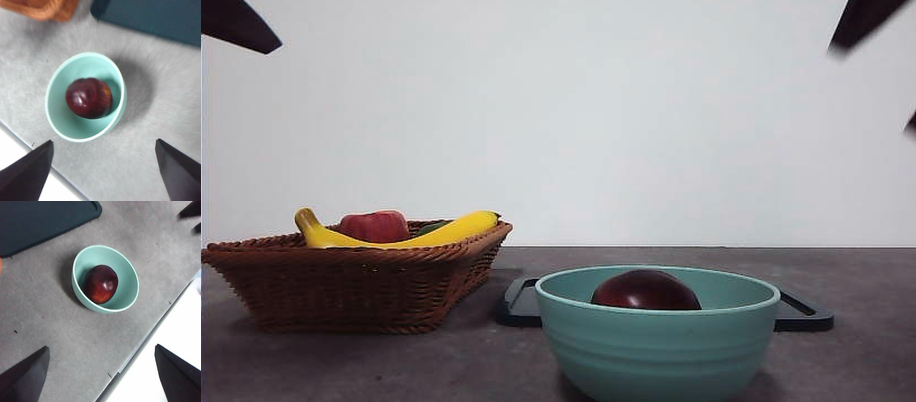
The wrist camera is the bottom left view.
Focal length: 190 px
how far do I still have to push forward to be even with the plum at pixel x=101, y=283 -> ~0.197 metres
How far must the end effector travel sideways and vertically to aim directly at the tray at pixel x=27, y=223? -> left: 0.136 metres / up: 0.084 metres
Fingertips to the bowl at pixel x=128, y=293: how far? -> ~0.235 metres
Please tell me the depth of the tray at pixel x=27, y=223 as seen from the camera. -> ~0.350 metres
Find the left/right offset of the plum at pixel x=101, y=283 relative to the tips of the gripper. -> left: 0.003 metres
